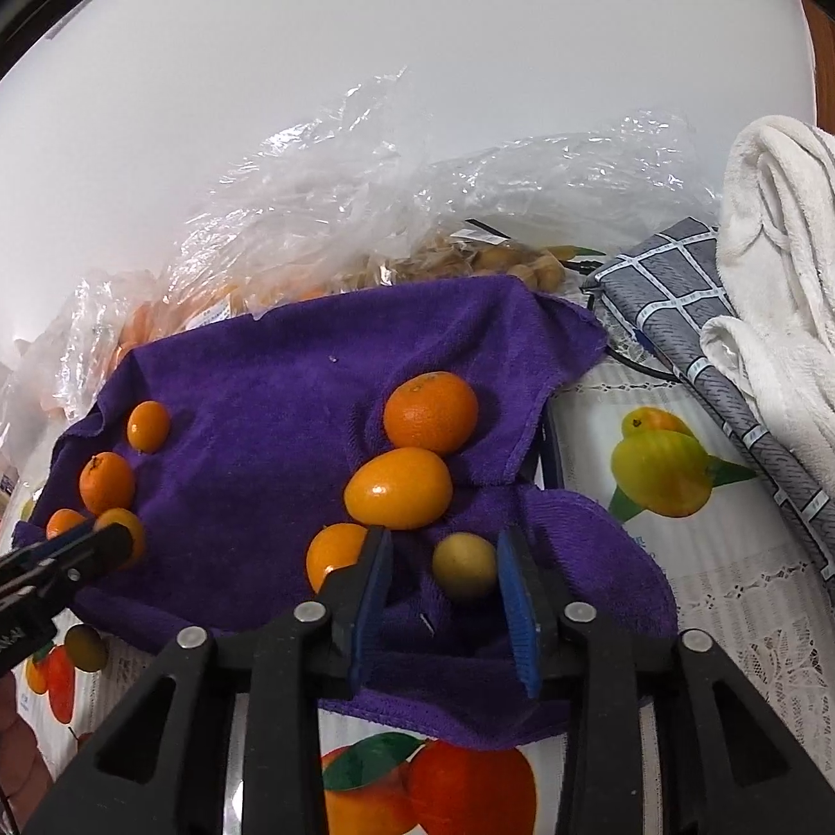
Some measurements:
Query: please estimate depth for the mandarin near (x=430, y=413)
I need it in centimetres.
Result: 15.9
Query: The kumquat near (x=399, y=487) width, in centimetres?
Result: 4.1
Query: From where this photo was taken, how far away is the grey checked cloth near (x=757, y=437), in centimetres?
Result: 13.2
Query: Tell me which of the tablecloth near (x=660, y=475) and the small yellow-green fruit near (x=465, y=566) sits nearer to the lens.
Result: small yellow-green fruit
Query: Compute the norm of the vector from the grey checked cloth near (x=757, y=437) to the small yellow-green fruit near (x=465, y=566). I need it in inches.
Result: 5.3
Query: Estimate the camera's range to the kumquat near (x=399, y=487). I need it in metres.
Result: 0.141
